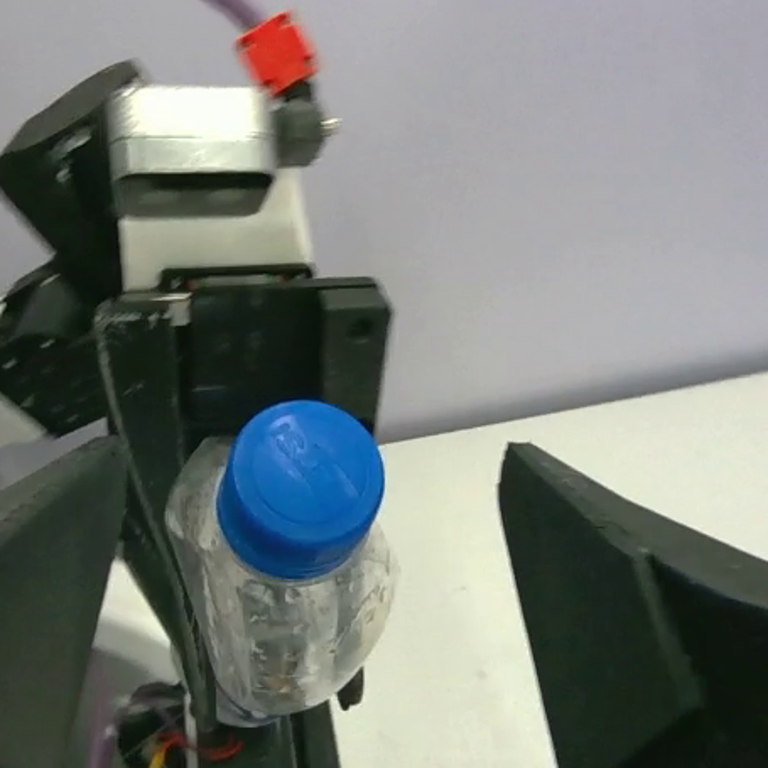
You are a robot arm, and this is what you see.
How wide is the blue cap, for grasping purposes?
2.8 cm.
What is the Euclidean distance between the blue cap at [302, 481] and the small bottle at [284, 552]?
1.3 cm.
